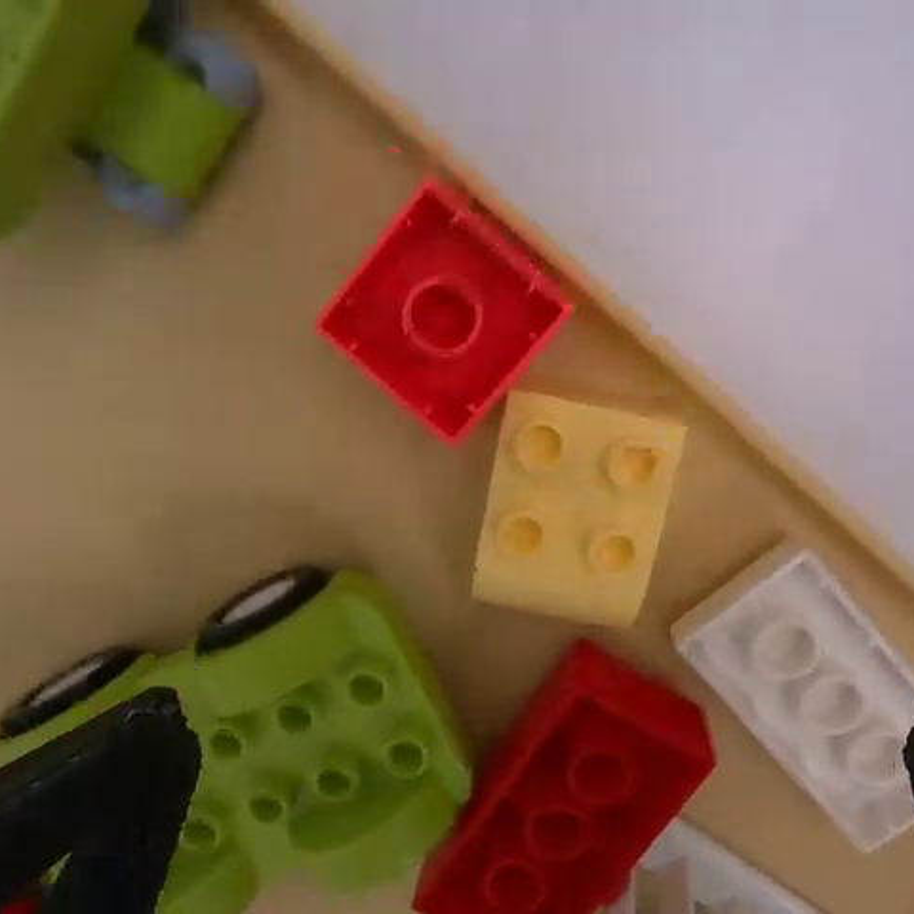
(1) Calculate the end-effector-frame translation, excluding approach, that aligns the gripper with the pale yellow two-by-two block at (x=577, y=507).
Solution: 5mm to the right, 8mm up
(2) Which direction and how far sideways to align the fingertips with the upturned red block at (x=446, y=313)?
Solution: 17mm to the left
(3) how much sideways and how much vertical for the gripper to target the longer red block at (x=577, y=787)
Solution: 6mm to the right, 48mm down
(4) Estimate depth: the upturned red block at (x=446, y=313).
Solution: 125mm
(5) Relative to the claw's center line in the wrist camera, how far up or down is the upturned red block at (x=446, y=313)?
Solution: 40mm up
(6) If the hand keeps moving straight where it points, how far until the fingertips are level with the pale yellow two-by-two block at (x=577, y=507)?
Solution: 45mm
